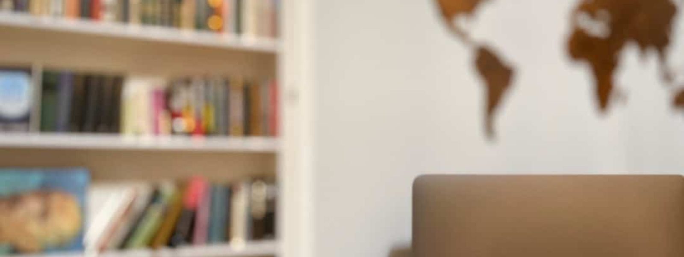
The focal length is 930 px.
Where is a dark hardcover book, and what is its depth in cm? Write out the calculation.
Location: (187, 214)
Opposite edges: (178, 246), (198, 177)
Apparent size = √((198 - 178)² + (246 - 177)²) = 72 px
True size ≈ 23.2 cm
Depth = focal length · true size / apparent size = 930 · 23.2 / 72 = 299.7 cm
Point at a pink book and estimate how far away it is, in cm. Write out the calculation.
Location: (201, 213)
Opposite edges: (199, 245), (204, 180)
Apparent size = √((204 - 199)² + (245 - 180)²) = 65 px
True size ≈ 21.3 cm
Depth = focal length · true size / apparent size = 930 · 21.3 / 65 = 304.8 cm
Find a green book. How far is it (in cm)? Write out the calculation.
Location: (151, 218)
Opposite edges: (133, 248), (172, 183)
Apparent size = √((172 - 133)² + (248 - 183)²) = 76 px
True size ≈ 24.2 cm
Depth = focal length · true size / apparent size = 930 · 24.2 / 76 = 296.1 cm
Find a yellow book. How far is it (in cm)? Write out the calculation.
Location: (169, 220)
Opposite edges: (156, 248), (184, 185)
Apparent size = √((184 - 156)² + (248 - 185)²) = 69 px
True size ≈ 22.3 cm
Depth = focal length · true size / apparent size = 930 · 22.3 / 69 = 300.6 cm
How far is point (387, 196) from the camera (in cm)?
273.9
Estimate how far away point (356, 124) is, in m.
2.765
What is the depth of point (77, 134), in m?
2.909
